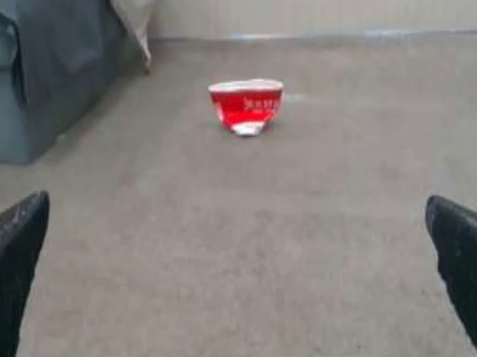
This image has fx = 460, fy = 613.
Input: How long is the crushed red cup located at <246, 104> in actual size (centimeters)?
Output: 13.5 centimeters.
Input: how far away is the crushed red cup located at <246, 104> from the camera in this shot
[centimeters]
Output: 97.8 centimeters.
